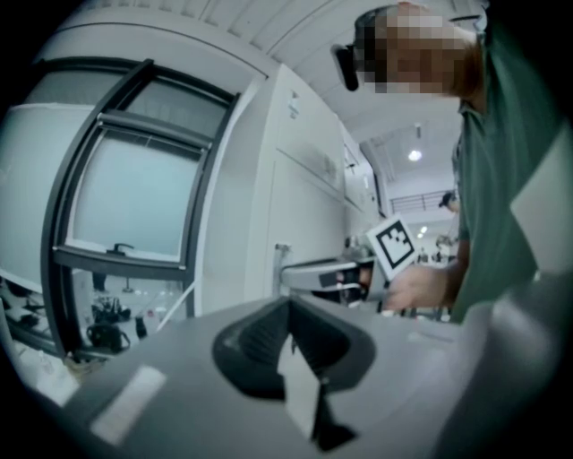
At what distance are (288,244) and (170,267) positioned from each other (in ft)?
2.482

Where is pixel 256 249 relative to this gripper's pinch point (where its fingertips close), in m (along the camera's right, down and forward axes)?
(-0.053, -0.025, 0.080)

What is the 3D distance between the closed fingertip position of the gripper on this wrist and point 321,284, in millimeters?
69

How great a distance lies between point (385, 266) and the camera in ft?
0.452

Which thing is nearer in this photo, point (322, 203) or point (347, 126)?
point (322, 203)

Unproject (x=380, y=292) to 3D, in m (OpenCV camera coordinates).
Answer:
(0.117, 0.079, 0.142)

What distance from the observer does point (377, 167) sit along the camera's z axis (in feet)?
14.204

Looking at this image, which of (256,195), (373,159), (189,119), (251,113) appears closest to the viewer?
(256,195)

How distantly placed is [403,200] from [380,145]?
8.836 ft

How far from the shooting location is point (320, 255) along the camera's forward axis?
0.293 meters

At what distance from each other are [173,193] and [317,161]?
0.820 metres

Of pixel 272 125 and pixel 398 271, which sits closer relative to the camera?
pixel 398 271

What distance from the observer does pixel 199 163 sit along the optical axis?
0.726 m

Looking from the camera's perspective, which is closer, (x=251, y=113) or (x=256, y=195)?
(x=256, y=195)

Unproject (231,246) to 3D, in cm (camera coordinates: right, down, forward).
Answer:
(-9.6, 2.8, 22.1)

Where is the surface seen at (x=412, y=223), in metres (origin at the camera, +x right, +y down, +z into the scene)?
(5.223, -0.270, 4.438)

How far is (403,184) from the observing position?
469.8cm

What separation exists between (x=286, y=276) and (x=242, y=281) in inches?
2.52

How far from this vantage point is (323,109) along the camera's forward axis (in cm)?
41.1

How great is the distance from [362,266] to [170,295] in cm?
92.3

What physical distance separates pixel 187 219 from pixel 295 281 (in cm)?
78.1

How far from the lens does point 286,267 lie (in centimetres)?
19.5

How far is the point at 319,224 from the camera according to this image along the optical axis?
0.302 meters

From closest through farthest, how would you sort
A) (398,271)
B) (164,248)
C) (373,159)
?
(398,271), (164,248), (373,159)

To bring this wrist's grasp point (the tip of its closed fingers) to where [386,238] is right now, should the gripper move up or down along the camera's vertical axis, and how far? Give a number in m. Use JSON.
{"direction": "up", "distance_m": 0.042}

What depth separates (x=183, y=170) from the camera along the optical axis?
26.88 inches

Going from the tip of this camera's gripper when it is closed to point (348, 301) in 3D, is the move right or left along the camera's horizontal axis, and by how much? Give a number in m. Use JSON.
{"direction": "right", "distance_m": 0.084}
